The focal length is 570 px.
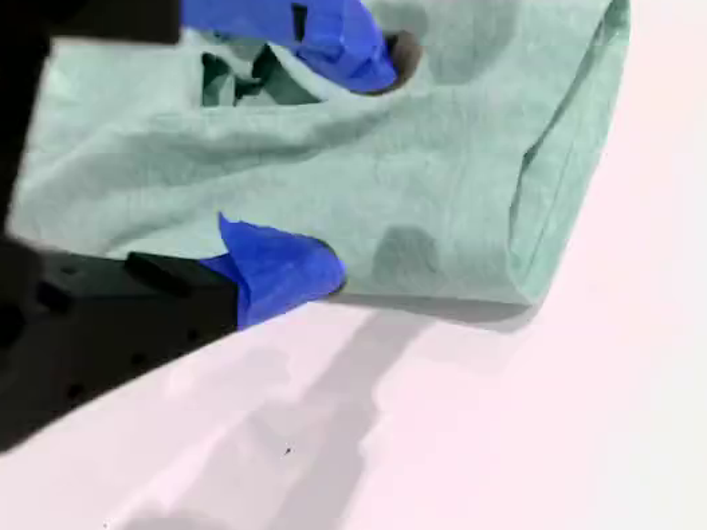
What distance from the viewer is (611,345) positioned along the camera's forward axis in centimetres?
15.8

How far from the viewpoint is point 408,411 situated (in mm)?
165

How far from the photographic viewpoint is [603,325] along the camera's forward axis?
0.532ft

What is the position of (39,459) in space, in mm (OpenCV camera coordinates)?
(-96, 67, 192)

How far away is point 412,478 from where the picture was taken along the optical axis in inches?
6.07

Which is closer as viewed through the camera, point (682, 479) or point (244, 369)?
point (682, 479)

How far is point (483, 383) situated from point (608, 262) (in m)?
0.057

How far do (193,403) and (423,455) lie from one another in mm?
76

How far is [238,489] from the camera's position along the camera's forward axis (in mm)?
167

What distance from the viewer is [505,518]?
142 mm

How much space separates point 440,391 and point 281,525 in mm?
58

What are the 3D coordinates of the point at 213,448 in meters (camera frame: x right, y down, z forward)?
(-0.041, 0.060, 0.177)

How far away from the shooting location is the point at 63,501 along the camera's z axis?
18.2 centimetres

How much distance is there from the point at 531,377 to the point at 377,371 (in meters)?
0.046

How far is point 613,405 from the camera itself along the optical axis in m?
0.149

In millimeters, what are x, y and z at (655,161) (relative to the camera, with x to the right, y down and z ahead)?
(101, -38, 188)

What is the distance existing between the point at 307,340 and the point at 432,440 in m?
0.054

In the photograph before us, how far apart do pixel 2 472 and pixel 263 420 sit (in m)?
0.085

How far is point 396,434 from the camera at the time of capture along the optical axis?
0.532 feet
